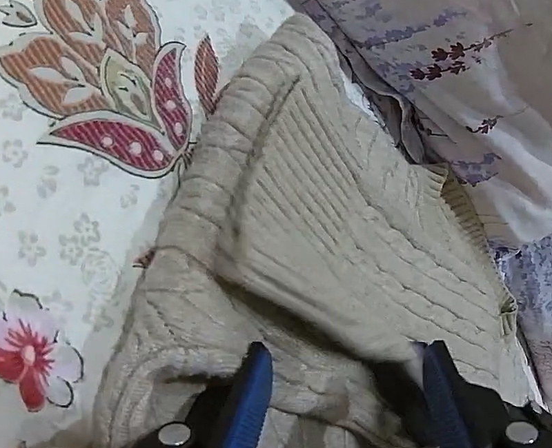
depth of the pale pillow at (524, 8)
(in centimetres)
~18.1 centimeters
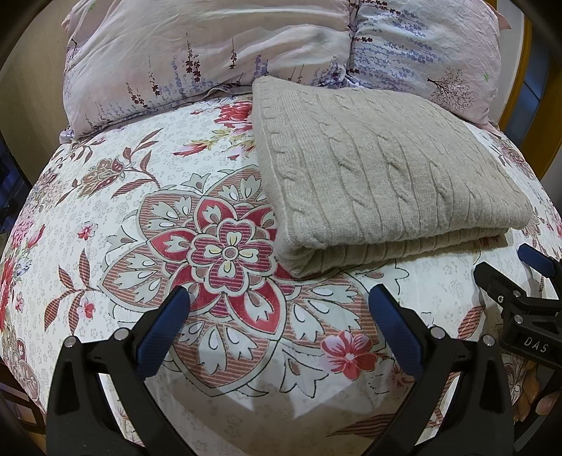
depth of the point at (124, 101)
(in centimetres)
~22.3 centimeters
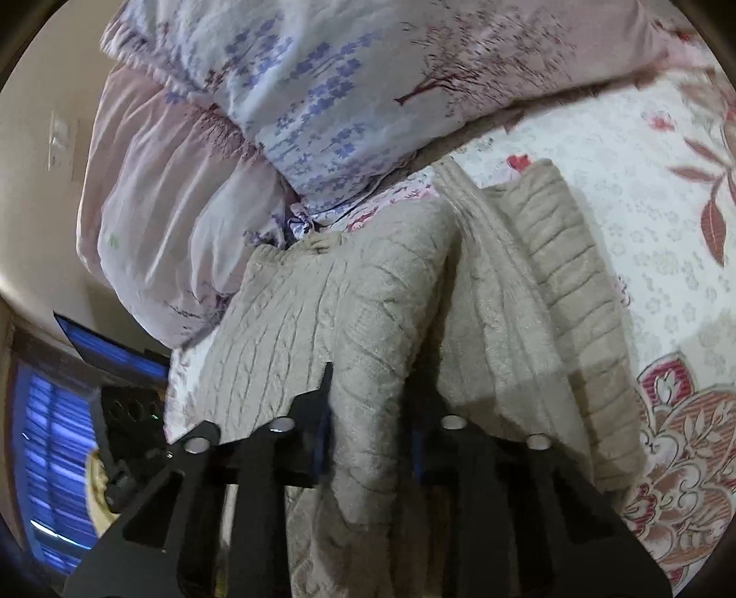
depth of the point at (470, 226)
(in centimetres)
~12.1 centimeters
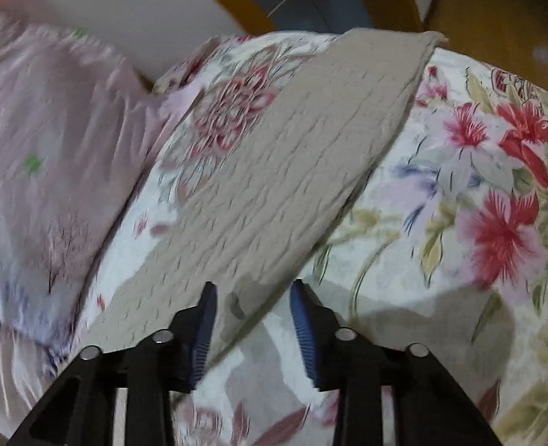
depth of the point at (72, 213)
(in centimetres)
~22.5 centimeters
